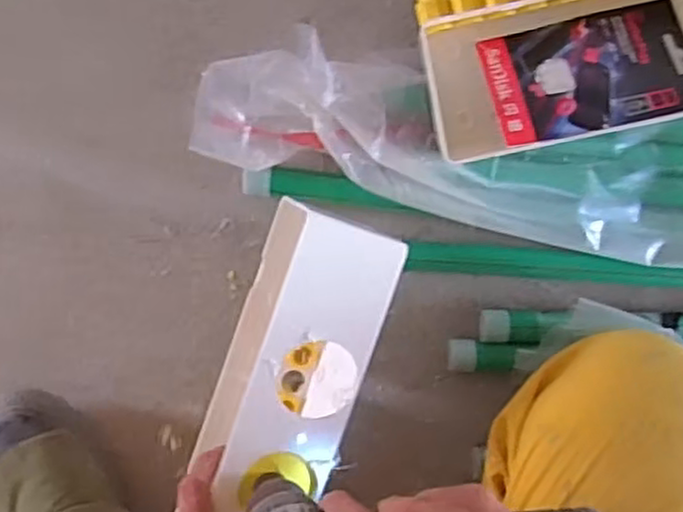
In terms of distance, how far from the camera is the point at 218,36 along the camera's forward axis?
60.2cm

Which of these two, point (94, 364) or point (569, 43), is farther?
point (94, 364)

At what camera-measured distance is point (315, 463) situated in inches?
19.72

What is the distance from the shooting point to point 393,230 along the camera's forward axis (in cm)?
60.3

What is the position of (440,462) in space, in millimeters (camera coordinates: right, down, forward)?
(87, 180, 635)

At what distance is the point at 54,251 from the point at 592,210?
438 millimetres

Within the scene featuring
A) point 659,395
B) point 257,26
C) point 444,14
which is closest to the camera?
point 659,395

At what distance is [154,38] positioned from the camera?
60.1 cm

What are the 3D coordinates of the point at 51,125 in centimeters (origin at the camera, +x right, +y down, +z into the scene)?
(-23.3, -10.6, 60.8)

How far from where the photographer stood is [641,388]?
0.487 m

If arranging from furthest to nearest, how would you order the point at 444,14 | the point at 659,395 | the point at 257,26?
the point at 257,26, the point at 444,14, the point at 659,395

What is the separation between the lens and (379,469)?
0.630 metres

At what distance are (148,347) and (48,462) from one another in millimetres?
114

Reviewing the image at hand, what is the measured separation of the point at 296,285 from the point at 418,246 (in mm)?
167

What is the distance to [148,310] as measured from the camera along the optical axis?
620 millimetres

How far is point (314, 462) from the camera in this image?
50.1 centimetres

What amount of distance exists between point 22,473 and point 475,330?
1.237 feet

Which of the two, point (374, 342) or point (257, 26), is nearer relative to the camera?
point (374, 342)

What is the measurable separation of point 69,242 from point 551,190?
39.3cm

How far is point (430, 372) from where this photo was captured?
629 mm

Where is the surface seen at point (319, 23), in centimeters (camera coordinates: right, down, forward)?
(-1.8, -19.1, 60.7)

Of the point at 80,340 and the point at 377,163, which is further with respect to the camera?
the point at 80,340

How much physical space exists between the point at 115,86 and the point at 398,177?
24.0 cm
